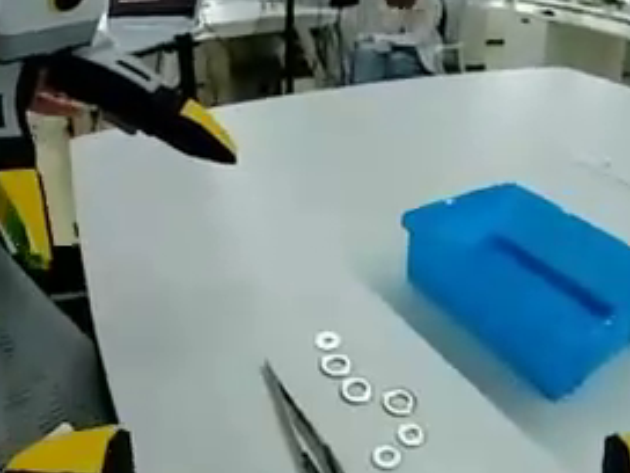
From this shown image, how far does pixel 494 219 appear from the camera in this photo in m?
0.381

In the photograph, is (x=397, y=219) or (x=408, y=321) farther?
(x=397, y=219)

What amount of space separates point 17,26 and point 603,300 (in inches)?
15.97

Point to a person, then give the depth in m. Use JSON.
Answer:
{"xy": [399, 19], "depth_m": 2.328}

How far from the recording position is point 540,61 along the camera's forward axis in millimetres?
2781

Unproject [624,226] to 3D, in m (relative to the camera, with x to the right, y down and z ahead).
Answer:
(0.305, -0.008, 0.416)

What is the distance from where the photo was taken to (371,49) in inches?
89.31

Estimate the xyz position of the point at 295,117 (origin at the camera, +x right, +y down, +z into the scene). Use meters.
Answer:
(-0.031, -0.177, 0.715)

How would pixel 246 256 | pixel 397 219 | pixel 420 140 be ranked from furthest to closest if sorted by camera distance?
pixel 420 140 > pixel 397 219 > pixel 246 256

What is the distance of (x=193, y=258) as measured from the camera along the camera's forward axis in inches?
15.60

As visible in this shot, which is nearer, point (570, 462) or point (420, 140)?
point (570, 462)

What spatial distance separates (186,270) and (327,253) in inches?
4.53

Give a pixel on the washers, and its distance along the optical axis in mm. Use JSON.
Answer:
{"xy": [348, 390], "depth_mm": 273}

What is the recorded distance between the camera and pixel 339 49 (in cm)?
235.2

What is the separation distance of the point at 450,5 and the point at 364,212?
2.387 metres

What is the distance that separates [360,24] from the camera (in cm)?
235.5

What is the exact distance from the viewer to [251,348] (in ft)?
1.003

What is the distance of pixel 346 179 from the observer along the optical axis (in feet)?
1.705

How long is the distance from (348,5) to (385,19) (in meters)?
0.209
